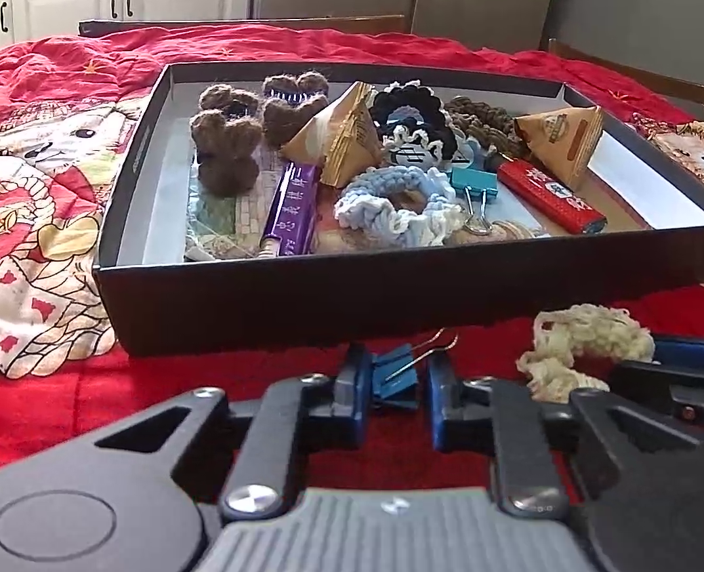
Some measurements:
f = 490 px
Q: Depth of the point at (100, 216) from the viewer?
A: 21.9 cm
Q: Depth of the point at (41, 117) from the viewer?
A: 30.0 cm
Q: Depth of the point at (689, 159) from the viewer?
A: 37.4 cm
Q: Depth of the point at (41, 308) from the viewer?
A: 17.4 cm
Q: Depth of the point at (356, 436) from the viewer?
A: 10.0 cm
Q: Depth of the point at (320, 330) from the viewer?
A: 17.5 cm
